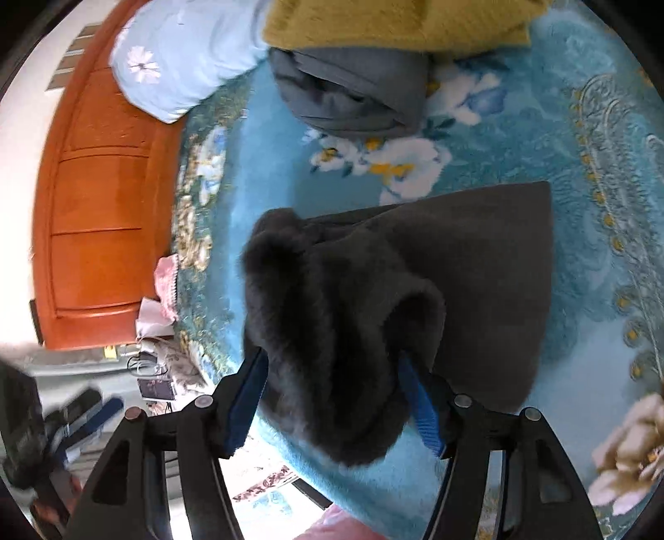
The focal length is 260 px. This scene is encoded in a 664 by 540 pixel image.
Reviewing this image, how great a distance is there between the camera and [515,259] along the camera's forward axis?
0.13 metres

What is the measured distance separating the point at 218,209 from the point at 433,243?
1.500 feet

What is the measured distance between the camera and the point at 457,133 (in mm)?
159

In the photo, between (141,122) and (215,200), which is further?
(141,122)

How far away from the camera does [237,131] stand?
0.41 metres

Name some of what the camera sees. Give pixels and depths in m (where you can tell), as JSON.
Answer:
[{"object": "orange wooden headboard", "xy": [99, 207]}, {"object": "garment", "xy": [477, 266], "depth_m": 0.150}]

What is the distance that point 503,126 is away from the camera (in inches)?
5.16

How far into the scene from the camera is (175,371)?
63.6cm

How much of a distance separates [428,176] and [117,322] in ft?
3.33

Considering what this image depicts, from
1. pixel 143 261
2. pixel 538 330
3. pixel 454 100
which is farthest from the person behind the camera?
pixel 143 261

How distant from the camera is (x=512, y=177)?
0.14 m

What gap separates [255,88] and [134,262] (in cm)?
70.0

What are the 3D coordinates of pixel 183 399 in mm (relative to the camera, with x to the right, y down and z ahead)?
(-422, 323, 585)

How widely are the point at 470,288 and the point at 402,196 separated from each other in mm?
100

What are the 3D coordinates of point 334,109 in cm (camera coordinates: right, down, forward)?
(0.3, -17.3, 20.7)

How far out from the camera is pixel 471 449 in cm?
5.3

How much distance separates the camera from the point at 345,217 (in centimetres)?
25.2

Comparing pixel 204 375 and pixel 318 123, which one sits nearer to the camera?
pixel 318 123
